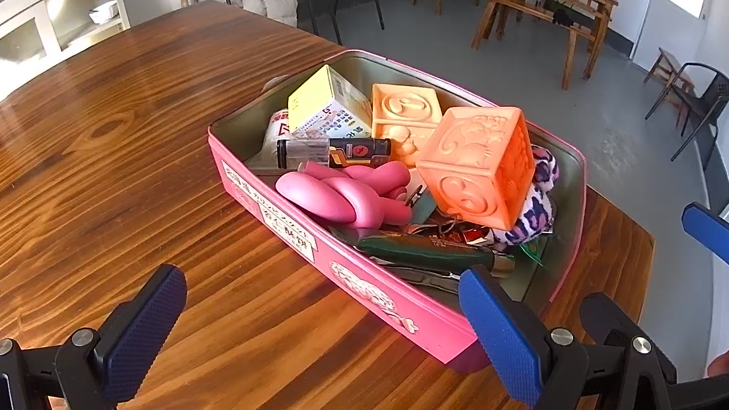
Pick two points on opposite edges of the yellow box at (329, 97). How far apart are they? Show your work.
Physical span ≈ 5.4 cm
Edge pixels: (329, 67), (329, 137)
Apparent span = 137 - 67 = 70 px
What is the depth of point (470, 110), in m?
0.188
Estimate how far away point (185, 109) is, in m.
0.355
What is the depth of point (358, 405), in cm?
14.7
